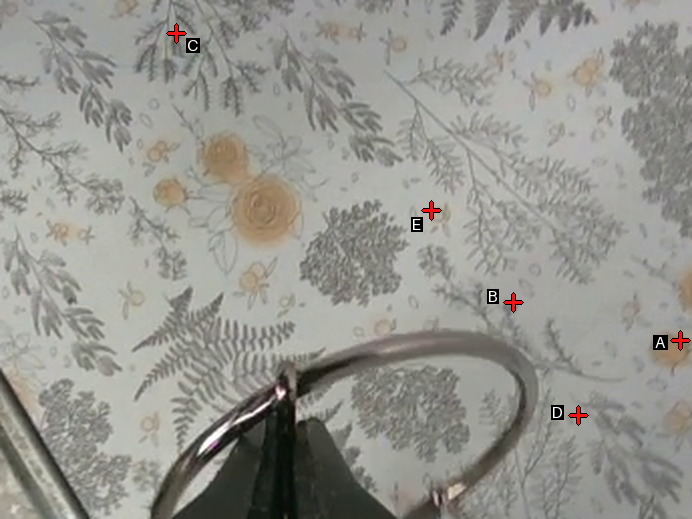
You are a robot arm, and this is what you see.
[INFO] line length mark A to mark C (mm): 344
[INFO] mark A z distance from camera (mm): 437
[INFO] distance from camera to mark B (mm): 445
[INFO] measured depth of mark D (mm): 430
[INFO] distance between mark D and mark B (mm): 70
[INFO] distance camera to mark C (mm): 490
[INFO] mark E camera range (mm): 459
